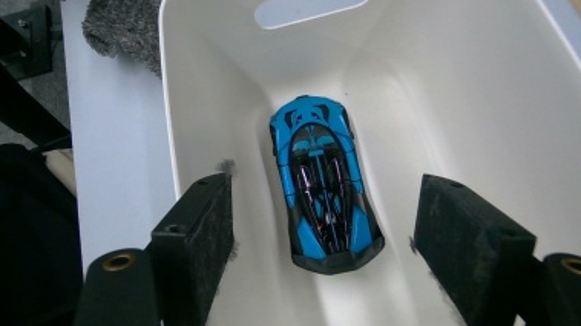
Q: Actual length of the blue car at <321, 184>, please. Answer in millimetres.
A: about 147 millimetres
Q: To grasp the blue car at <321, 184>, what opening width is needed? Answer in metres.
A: about 0.061 metres
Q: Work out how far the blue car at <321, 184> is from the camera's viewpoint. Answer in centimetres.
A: about 25.3 centimetres
